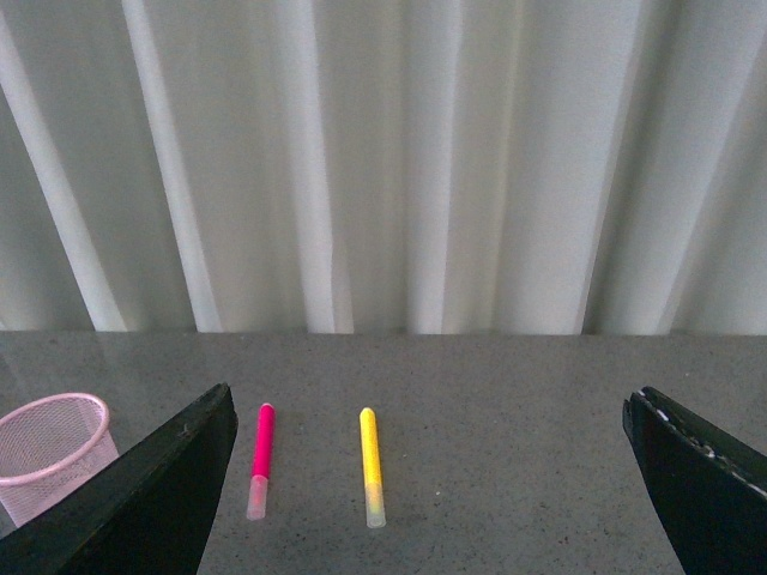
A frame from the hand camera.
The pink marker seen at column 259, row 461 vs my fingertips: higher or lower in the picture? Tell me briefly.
In the picture, the pink marker seen at column 259, row 461 appears lower than the fingertips.

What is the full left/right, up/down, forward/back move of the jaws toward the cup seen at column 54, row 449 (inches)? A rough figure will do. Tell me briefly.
Approximately 11 in left, 10 in down and 8 in forward.

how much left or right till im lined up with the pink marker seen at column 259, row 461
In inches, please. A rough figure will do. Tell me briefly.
From here, 5 in left.

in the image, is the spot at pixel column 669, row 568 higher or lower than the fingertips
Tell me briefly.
The spot at pixel column 669, row 568 is lower in the image.

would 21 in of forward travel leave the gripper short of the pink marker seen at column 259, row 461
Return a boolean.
false

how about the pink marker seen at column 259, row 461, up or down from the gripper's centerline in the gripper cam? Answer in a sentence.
The answer is down.

